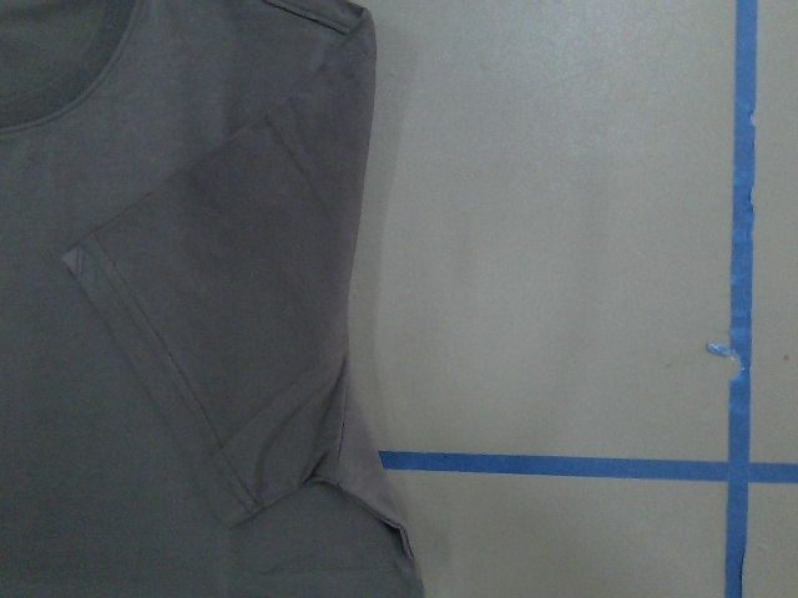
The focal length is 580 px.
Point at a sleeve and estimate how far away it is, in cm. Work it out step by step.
Position in the image: (217, 279)
Edges: (79, 283), (350, 268)
Apparent span = sqrt((350 - 79)^2 + (283 - 268)^2) = 271 px
Physical span: about 15.1 cm
Distance from the camera = focal length * physical span / apparent span = 580 * 15.1 / 271 = 32.3 cm
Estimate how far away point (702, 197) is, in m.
0.28
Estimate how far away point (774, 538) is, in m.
0.28
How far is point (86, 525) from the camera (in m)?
0.32
